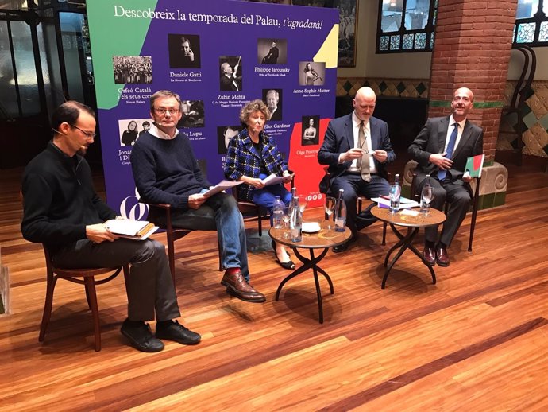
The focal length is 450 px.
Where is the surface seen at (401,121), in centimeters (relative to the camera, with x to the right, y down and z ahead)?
(251, -167, 891)

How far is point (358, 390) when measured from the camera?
2.22 meters

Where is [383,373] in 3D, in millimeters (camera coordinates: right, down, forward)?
(571, 868, 2350)

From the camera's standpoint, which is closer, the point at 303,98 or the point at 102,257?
the point at 102,257

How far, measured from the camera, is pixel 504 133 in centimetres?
797

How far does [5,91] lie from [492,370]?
788cm

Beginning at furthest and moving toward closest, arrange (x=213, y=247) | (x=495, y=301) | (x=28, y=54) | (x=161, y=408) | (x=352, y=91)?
(x=352, y=91) → (x=28, y=54) → (x=213, y=247) → (x=495, y=301) → (x=161, y=408)

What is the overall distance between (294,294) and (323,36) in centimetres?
280

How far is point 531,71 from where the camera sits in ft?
23.3

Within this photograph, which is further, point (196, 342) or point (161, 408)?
point (196, 342)

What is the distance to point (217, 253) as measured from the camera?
12.9ft

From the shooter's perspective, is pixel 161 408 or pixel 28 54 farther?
pixel 28 54

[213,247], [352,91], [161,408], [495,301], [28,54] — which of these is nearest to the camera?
[161,408]

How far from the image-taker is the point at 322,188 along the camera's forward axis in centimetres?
404

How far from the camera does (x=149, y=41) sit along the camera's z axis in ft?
12.4

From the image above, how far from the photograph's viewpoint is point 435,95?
5168 mm

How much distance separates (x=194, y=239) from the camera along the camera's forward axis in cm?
426

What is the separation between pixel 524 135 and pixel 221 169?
19.3 feet

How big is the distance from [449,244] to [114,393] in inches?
113

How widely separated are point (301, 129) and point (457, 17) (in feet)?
6.67

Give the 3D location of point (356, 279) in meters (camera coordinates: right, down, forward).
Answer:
(0.63, 0.56, 3.42)

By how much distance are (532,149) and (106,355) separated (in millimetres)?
7577

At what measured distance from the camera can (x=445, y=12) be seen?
493 cm
